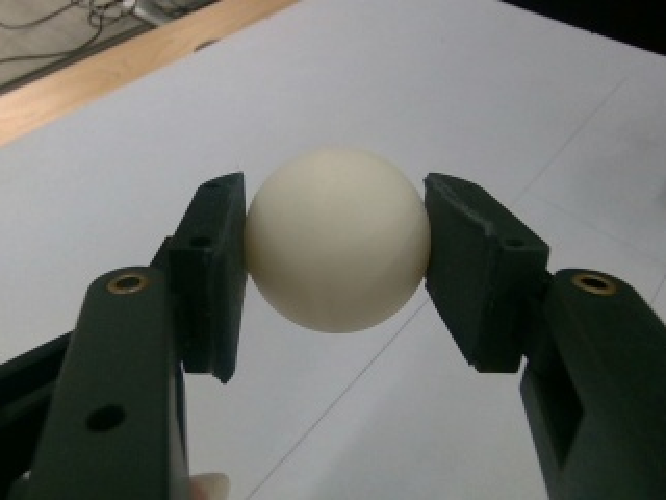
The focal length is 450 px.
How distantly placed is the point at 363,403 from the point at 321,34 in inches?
13.94

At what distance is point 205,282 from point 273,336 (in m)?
0.157

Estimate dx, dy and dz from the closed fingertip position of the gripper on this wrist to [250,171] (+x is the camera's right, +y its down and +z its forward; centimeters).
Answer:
(-5.5, -4.9, 19.9)

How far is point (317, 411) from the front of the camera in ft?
0.687

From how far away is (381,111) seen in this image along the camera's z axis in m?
0.357

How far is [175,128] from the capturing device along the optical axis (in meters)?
0.333

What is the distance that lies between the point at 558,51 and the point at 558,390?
44.5cm

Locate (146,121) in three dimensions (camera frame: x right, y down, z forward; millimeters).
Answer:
(-143, -98, 337)

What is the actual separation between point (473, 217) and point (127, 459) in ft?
0.238

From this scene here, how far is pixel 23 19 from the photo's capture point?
71.73 inches

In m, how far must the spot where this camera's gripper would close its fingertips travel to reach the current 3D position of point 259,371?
0.133

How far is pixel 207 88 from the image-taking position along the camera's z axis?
368 millimetres

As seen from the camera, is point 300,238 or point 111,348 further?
point 300,238

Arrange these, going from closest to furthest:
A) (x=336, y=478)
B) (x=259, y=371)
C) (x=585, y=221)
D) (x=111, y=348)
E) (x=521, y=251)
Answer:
1. (x=111, y=348)
2. (x=521, y=251)
3. (x=336, y=478)
4. (x=259, y=371)
5. (x=585, y=221)

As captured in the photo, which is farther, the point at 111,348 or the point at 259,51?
the point at 259,51

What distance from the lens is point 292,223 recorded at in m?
0.099

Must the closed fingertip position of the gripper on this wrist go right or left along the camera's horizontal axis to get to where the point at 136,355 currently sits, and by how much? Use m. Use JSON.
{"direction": "left", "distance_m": 0.025}

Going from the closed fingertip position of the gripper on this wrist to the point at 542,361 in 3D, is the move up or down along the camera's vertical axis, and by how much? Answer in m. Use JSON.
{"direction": "down", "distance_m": 0.024}

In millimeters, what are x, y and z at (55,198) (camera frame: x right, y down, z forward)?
(-181, -33, 283)

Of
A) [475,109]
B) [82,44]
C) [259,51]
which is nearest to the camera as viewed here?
[475,109]

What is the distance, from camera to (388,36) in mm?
434

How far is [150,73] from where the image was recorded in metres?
0.379

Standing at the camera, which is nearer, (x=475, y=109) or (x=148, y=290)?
(x=148, y=290)

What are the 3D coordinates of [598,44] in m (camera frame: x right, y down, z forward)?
(0.252, -0.195, 0.443)

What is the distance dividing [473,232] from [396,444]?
0.145 meters

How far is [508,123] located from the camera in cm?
35.6

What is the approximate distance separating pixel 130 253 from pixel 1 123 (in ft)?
0.726
